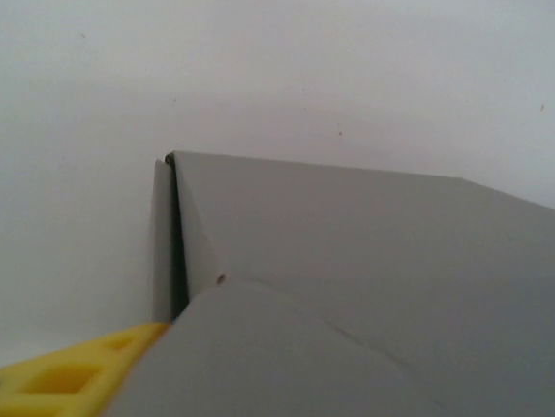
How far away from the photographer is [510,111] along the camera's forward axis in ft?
0.89

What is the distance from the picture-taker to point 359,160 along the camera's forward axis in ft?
0.70

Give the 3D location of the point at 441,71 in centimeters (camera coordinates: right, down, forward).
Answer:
(11.1, -9.3, 25.5)

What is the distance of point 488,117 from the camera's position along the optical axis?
260mm

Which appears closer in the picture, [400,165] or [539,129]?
[400,165]

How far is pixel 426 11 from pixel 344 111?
117 millimetres

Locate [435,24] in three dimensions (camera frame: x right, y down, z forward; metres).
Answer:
(0.111, -0.130, 0.265)

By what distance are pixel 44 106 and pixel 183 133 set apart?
6.0cm

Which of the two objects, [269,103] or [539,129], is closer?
[269,103]

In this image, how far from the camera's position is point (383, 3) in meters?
0.25

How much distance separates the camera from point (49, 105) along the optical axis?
0.16m

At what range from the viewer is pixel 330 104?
0.709 ft

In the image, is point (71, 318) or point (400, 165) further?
point (400, 165)

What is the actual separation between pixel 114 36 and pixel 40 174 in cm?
7.6

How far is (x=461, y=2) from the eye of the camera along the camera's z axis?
282 millimetres

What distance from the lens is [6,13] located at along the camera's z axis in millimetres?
165

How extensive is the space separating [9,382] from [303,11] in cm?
22.8
